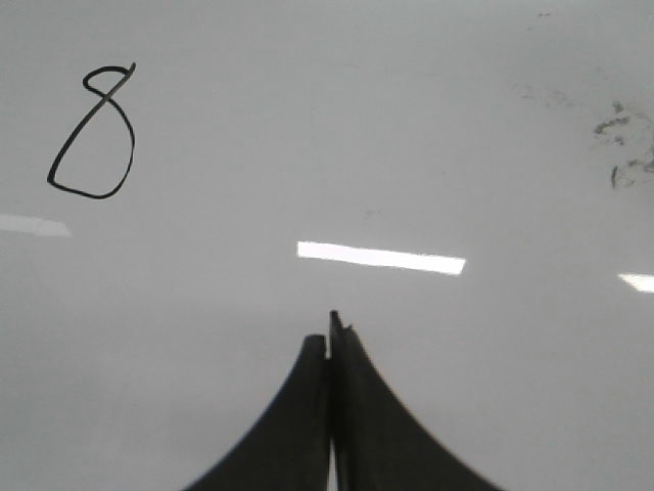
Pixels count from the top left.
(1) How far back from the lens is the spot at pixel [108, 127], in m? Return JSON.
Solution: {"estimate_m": 0.343}
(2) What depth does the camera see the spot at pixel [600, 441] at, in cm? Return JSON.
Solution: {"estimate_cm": 31.7}
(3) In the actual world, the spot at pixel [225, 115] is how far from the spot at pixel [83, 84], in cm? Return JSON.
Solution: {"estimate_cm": 9.9}
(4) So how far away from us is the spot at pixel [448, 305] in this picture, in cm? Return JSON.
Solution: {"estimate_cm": 32.7}
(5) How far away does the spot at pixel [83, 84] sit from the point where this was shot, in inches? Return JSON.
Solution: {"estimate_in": 13.6}
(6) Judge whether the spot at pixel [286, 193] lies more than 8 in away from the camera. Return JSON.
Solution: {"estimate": true}
